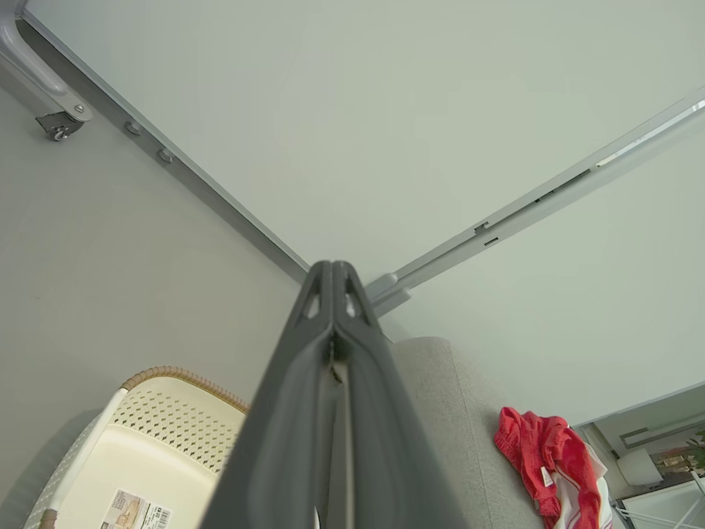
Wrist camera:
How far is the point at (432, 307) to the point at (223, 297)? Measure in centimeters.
57.5
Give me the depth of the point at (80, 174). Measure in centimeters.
60.5
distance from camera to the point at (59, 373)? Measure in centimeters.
44.1
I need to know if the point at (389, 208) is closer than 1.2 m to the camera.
Yes.
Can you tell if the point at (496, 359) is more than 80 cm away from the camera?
Yes.
